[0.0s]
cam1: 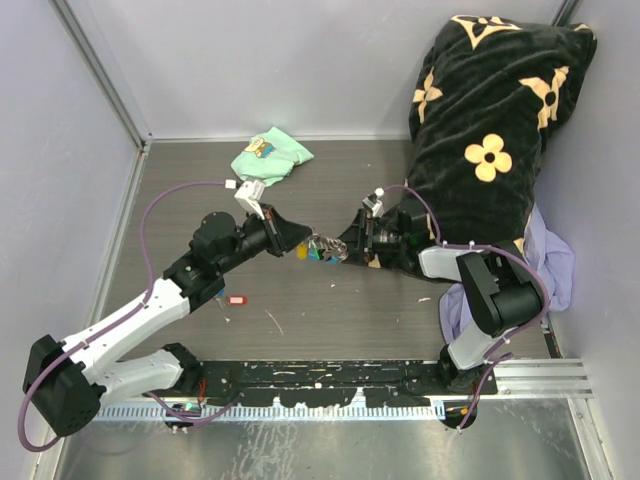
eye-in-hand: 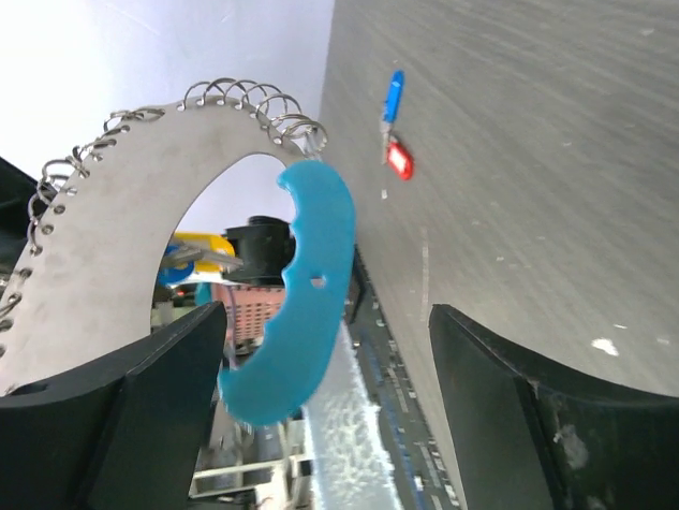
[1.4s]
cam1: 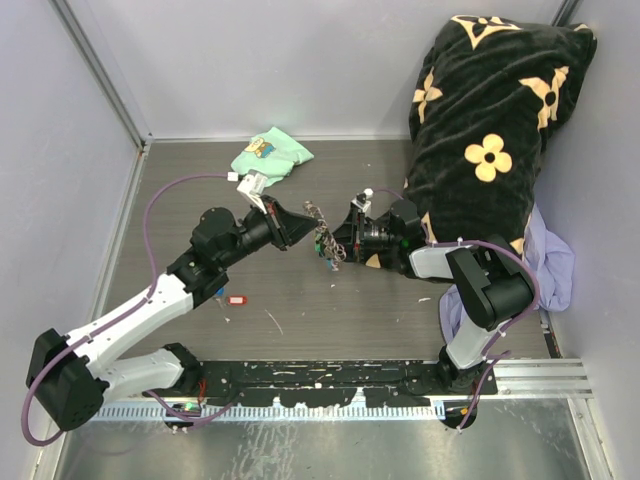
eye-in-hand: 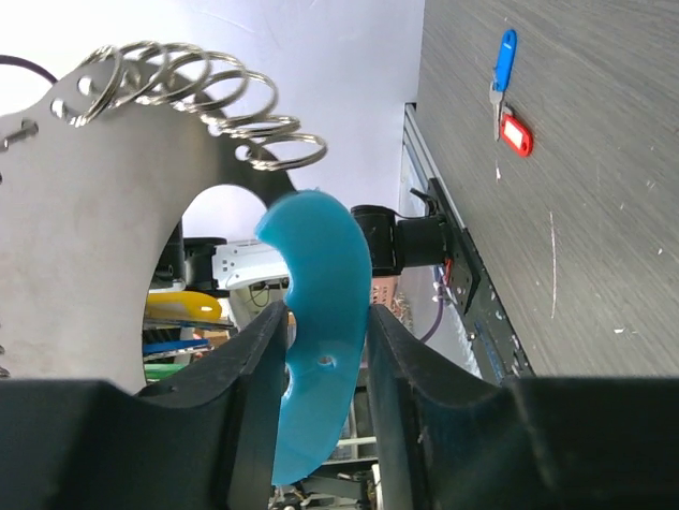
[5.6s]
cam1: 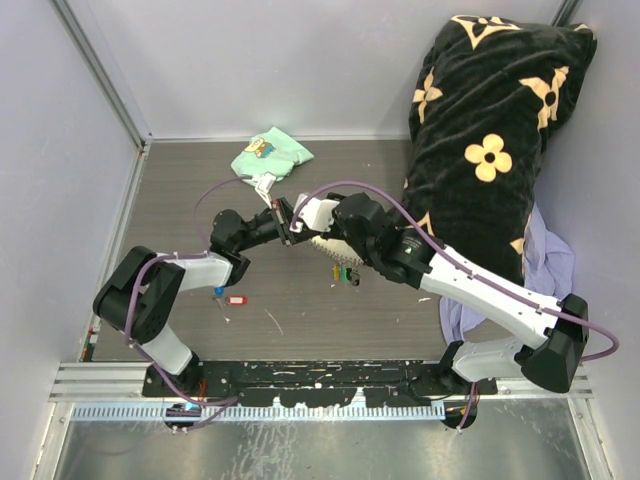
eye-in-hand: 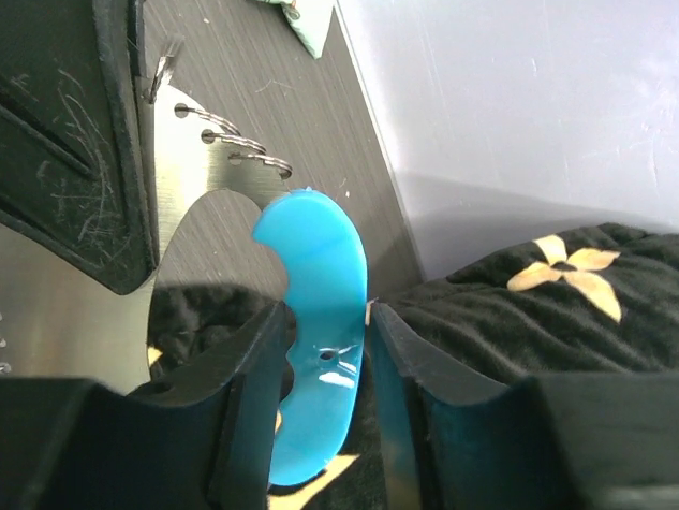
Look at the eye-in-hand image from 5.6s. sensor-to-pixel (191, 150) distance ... 12.4 cm.
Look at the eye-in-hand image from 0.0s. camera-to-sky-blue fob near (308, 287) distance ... 13.8 cm.
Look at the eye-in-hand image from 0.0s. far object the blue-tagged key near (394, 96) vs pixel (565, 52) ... The blue-tagged key near (394, 96).
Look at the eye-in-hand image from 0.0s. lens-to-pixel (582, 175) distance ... 19.9 cm.
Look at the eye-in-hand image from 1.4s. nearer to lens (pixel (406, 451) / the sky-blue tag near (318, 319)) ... Pixel (406, 451).
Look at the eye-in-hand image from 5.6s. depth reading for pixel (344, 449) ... 33.3 cm.
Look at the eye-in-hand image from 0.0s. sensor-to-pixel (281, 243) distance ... 52.5 cm.
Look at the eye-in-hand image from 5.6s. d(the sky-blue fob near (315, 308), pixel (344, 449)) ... 23.7 cm.
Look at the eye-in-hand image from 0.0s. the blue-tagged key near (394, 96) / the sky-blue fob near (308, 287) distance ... 31.2 cm.
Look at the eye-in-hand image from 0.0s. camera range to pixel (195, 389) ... 11.7 cm.
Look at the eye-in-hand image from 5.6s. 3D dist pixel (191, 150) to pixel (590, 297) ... 42.8 cm.
